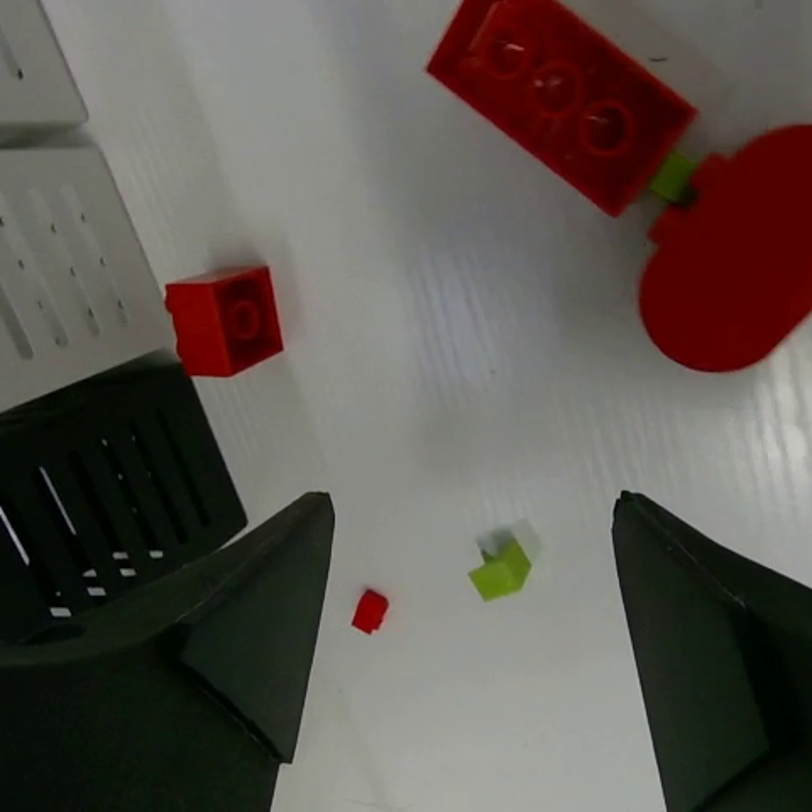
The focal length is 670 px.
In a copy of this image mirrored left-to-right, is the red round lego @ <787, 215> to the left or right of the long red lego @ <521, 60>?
left
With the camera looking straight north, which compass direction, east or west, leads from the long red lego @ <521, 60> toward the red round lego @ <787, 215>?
east
